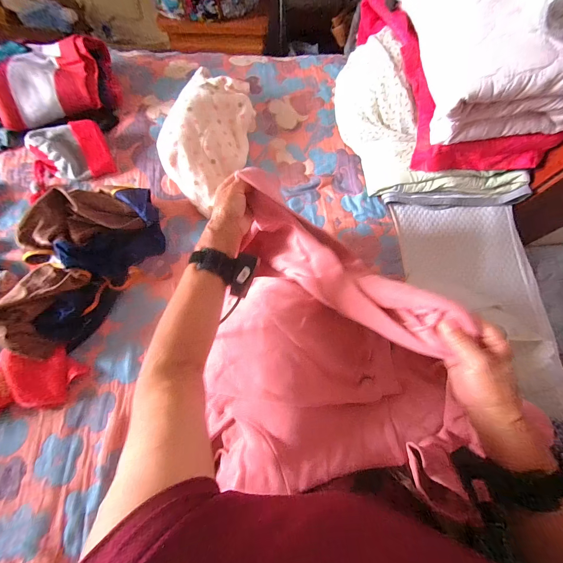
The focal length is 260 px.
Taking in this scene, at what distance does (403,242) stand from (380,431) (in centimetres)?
43.6

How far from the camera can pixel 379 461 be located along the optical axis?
40.3 centimetres

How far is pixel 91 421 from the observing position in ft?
1.70

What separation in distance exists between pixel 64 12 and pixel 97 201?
123.9 centimetres

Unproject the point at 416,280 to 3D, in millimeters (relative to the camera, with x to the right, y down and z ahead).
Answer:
(323, -3, 614)

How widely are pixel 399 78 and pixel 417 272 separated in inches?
16.85

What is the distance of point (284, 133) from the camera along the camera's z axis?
0.75 meters

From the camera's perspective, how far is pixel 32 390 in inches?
19.79

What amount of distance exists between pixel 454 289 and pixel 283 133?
2.036 feet

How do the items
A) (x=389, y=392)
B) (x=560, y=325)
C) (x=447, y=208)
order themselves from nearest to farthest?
(x=389, y=392) → (x=447, y=208) → (x=560, y=325)

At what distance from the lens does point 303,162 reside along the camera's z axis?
2.358 feet

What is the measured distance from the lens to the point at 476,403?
1.007 ft

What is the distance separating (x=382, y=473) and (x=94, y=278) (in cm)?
66.5

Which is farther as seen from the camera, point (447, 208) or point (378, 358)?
point (447, 208)

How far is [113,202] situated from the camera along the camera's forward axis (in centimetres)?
60.6

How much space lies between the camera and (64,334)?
53.2 cm

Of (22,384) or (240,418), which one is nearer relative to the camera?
(240,418)

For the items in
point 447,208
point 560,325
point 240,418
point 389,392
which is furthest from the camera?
point 560,325

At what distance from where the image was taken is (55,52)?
710 millimetres

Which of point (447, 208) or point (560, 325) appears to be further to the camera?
point (560, 325)

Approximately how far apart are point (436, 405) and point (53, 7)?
2010 mm

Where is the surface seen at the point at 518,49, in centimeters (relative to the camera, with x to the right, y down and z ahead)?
(39.0, -38.3, 42.4)

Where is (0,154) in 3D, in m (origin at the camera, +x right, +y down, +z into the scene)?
(-0.761, -0.346, 0.698)
